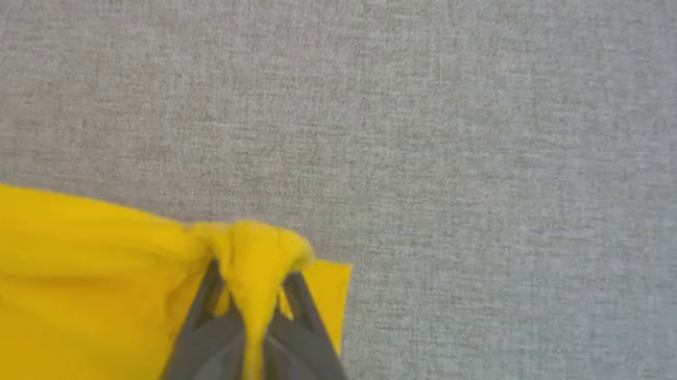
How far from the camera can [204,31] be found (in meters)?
0.154

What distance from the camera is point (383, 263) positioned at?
15.0cm

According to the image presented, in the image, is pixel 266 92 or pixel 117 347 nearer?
pixel 117 347

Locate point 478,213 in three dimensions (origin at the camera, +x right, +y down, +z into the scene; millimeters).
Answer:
(39, 7, 156)

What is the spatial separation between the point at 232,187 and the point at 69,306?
0.184ft

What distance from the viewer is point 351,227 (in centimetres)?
15.0

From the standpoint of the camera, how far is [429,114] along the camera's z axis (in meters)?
0.159

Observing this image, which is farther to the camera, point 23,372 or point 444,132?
point 444,132

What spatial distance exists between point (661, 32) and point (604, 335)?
0.093 meters

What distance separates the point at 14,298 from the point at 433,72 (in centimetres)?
13.8

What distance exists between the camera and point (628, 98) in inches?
6.67

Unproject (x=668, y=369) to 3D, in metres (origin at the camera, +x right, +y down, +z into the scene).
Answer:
(0.090, 0.050, 0.159)

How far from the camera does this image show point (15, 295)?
0.128 metres

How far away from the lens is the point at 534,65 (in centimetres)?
16.7

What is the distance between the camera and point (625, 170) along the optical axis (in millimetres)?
165

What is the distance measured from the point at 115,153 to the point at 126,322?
0.162 feet

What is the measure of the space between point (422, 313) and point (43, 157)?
11.9 cm

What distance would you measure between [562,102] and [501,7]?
0.034m

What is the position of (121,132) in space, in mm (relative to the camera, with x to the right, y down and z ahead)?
(-64, -17, 144)

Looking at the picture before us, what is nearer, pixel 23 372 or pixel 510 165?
pixel 23 372

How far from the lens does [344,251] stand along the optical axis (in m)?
0.149
